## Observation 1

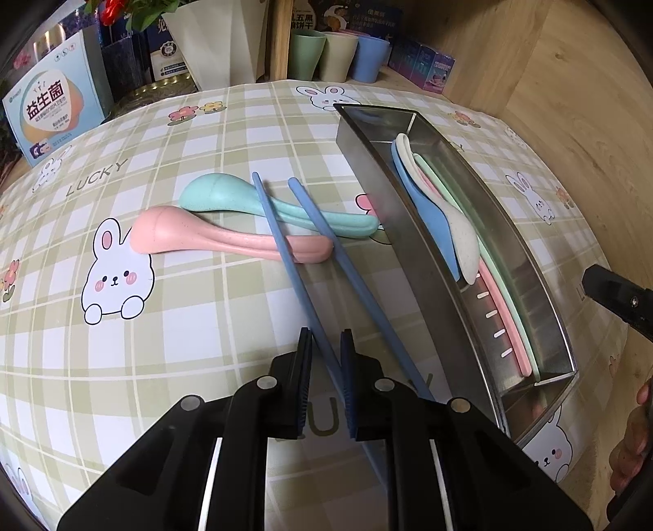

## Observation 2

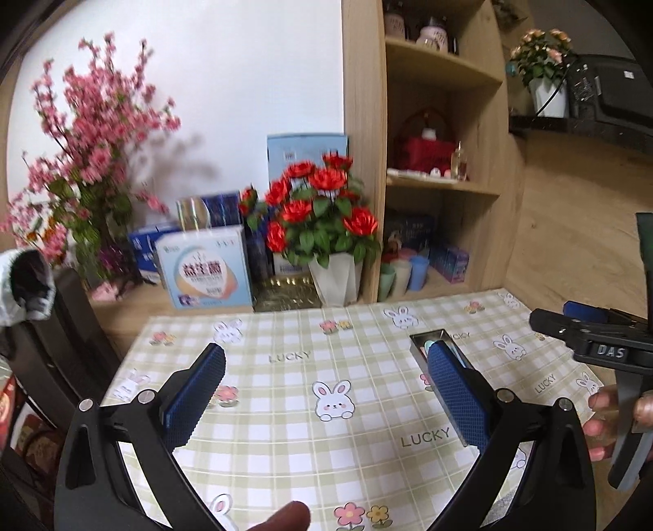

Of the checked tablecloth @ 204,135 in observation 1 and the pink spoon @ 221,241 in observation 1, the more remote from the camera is the checked tablecloth.
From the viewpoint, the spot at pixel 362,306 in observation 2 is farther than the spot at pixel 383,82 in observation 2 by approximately 25.8cm.
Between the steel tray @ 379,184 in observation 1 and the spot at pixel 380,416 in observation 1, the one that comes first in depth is the spot at pixel 380,416 in observation 1.
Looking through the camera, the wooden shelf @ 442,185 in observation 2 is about 55.6cm away.
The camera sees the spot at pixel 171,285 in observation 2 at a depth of 68.3cm.
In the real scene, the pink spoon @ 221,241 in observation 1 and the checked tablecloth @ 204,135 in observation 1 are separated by 15.3cm, point to point.
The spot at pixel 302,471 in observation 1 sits 9.6cm from the camera.
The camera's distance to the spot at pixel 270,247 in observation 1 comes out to 15.1cm.
